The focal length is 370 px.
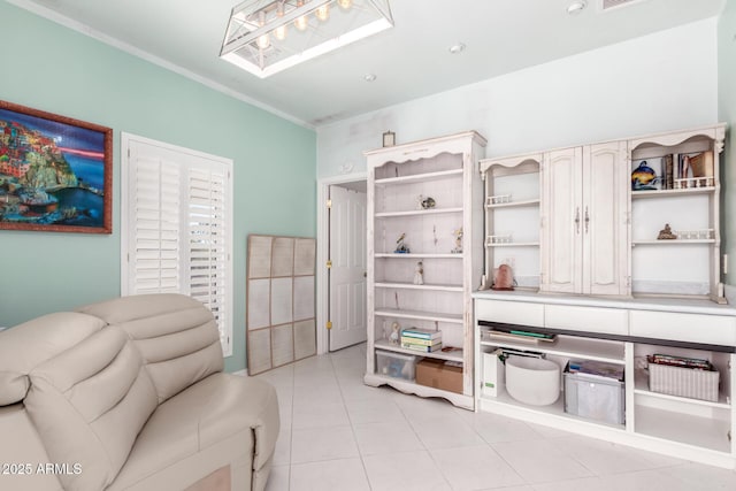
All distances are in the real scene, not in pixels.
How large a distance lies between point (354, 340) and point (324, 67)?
131 inches

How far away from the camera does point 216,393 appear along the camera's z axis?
6.27 ft

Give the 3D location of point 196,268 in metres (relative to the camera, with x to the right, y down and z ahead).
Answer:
(-1.50, 0.20, 3.21)

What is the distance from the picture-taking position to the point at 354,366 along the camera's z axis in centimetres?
402

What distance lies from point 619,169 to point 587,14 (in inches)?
41.6

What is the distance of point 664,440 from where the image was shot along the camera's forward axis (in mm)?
2211

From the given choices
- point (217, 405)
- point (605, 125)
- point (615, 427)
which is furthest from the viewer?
point (605, 125)

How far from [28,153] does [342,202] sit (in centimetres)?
301

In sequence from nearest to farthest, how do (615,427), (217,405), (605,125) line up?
(217,405)
(615,427)
(605,125)

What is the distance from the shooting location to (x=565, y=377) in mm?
2600

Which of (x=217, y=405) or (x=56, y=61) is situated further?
(x=56, y=61)

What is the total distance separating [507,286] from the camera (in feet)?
9.91

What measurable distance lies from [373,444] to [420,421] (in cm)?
48

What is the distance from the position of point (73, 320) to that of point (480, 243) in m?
2.73

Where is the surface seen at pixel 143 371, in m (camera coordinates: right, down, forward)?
(-1.11, 0.63, 1.81)

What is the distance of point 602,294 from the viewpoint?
2588mm

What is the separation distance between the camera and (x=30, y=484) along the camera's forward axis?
104 cm

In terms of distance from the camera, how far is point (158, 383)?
6.25 ft

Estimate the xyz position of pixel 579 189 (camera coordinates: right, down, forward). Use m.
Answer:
(1.53, -0.41, 2.67)

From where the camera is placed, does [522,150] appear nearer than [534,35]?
No

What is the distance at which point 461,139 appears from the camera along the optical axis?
3.02m

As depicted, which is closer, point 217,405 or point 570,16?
point 217,405

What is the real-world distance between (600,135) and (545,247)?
974 mm
